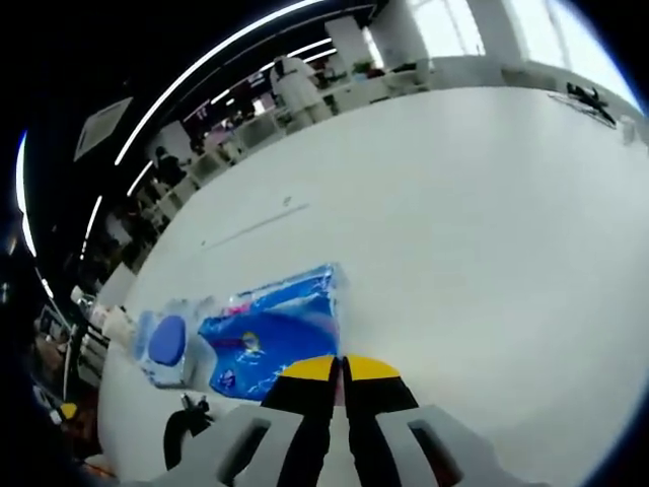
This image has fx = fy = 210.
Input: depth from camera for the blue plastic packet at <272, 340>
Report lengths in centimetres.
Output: ~13.6 centimetres
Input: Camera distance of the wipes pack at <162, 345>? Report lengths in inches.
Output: ~8.0 inches
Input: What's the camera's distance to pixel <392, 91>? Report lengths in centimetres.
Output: ~218.8 centimetres
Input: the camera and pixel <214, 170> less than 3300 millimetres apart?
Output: yep
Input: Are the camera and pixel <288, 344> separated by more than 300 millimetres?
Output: nope
